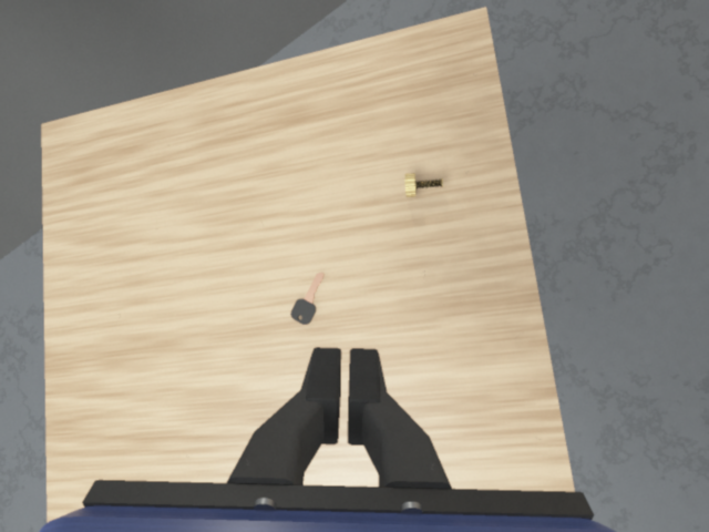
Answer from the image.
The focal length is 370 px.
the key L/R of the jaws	Left
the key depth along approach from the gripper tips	6.3 in
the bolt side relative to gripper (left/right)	Right
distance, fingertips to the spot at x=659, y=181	11.4 in
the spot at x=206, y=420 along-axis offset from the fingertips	4.4 in
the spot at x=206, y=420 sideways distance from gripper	Left by 5.1 in
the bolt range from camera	11.9 in
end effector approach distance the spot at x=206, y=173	10.0 in
